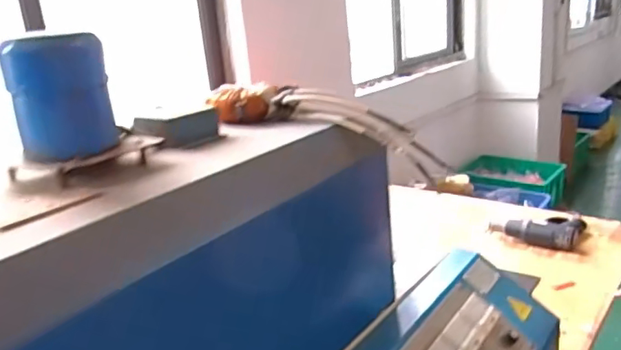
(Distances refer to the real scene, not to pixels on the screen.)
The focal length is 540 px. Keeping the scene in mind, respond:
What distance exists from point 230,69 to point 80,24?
582 millimetres

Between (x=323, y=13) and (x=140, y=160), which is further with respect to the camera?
(x=323, y=13)

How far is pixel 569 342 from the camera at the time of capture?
115.5 centimetres

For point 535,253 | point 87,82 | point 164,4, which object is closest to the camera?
point 87,82

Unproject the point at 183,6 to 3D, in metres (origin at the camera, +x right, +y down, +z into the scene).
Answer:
(-0.458, -0.607, 1.945)

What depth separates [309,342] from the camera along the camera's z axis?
0.833 m

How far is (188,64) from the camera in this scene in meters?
1.980

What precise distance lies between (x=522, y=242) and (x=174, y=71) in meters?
1.294

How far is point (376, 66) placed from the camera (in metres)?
2.912

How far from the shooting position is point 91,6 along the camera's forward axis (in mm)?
1653

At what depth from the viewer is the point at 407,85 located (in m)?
2.891

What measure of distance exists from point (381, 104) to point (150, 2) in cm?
124.1

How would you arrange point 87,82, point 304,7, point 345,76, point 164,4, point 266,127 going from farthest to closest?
1. point 345,76
2. point 304,7
3. point 164,4
4. point 266,127
5. point 87,82

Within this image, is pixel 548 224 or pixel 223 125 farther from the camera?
pixel 548 224

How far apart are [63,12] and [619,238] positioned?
71.03 inches

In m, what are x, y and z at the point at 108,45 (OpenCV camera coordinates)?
(-0.645, -0.414, 1.722)

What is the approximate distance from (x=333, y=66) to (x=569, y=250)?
135.6 centimetres

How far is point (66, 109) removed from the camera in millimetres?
623

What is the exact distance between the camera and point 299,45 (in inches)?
93.11

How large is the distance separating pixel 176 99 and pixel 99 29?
345mm

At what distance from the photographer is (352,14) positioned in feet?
9.212

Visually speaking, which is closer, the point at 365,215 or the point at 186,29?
the point at 365,215

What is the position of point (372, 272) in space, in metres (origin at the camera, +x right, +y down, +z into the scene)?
(0.101, 0.159, 0.882)
